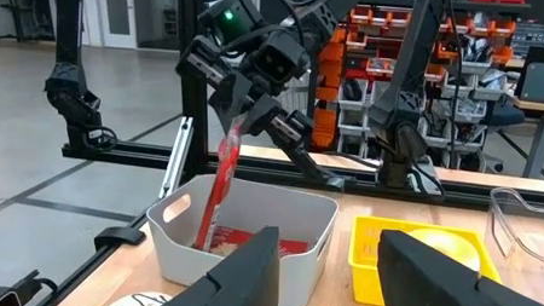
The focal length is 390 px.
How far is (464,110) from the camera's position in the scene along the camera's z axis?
2063 mm

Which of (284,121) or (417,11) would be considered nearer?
(284,121)

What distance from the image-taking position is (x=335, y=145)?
2647 millimetres

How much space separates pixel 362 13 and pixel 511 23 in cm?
78.1

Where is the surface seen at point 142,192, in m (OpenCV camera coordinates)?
(-0.805, 0.251, 2.450)

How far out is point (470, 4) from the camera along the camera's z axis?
1943 millimetres

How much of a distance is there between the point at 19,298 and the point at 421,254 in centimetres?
40.7

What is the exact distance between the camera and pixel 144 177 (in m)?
2.696

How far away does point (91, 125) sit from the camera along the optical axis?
764 mm

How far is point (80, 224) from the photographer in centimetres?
206.6

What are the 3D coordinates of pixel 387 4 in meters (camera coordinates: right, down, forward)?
(0.638, -0.817, 2.159)

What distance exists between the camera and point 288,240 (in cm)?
51.2

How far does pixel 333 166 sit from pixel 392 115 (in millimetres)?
174

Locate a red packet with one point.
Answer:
(216,192)

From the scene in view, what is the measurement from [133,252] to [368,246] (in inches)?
11.67

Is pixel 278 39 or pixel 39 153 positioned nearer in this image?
pixel 278 39

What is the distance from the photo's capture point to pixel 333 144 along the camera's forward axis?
8.695ft

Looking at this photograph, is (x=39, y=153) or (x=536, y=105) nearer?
(x=536, y=105)
